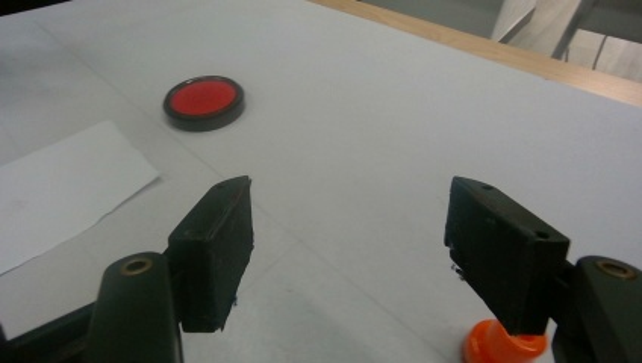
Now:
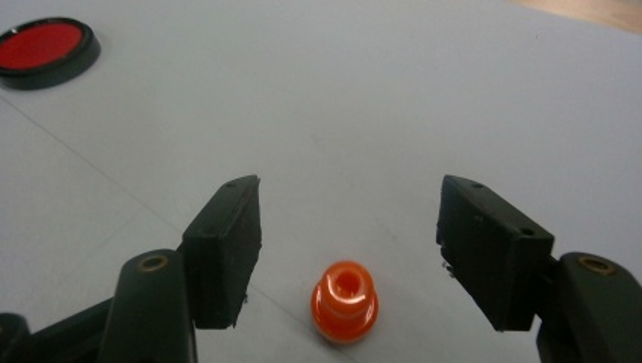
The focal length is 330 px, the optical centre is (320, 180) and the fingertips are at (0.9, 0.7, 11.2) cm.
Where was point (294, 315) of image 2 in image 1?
[444, 354]
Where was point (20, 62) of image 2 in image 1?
[190, 109]
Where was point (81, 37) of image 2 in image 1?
[235, 94]
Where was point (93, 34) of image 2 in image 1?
[243, 92]
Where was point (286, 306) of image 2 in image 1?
[436, 345]
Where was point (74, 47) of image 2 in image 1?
[231, 102]
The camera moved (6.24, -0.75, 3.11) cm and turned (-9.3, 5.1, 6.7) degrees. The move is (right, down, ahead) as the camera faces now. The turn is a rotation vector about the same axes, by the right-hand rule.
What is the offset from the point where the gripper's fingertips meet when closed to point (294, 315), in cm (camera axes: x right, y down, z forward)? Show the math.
Match in image 1: (444, 354)
Lens distortion: small
With the camera's turn undone = (444, 354) rotated by (9.3, -5.1, -6.7) degrees = (419, 274)
Parallax in x = 419 - 294 = 125 px
Pixels from centre = 419 - 320 = 99 px
Depth = (focal length * move right - pixels from centre * move ahead) / parallax = (330 * 6.24 - 99 * 3.11) / 125 = (2059.2 - 307.89) / 125 = 1751.31 / 125 = 14.0 cm
Right of the camera = (x - centre x) * depth / focal length = (294 - 320) * 14.0 / 330 = -1.1 cm
Down from the camera = (y - centre y) * depth / focal length = (315 - 180) * 14.0 / 330 = 5.7 cm
Offset = (right, down, depth) - fingertips = (-1.1, 5.7, 14.0) - (0.9, 0.7, 11.2) = (-2.0, 5.0, 2.8) cm
Is that point where the fingertips would close? no
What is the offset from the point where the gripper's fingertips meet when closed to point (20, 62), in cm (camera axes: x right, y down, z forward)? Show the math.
Match in image 1: (190, 109)
Lens distortion: small
With the camera's turn undone = (190, 109) rotated by (9.3, -5.1, -6.7) degrees = (136, 65)
Parallax in x = 136 - 20 = 116 px
Pixels from centre = 136 - 320 = -184 px
Depth = (focal length * move right - pixels from centre * move ahead) / parallax = (330 * 6.24 - (-184) * 3.11) / 116 = (2059.2 - (-572.24)) / 116 = 2631.44 / 116 = 22.7 cm
Right of the camera: about -20.8 cm
Down from the camera: about -8.2 cm
Offset = (right, down, depth) - fingertips = (-20.8, -8.2, 22.7) - (0.9, 0.7, 11.2) = (-21.7, -8.9, 11.5) cm
Is that point where the fingertips would close? no
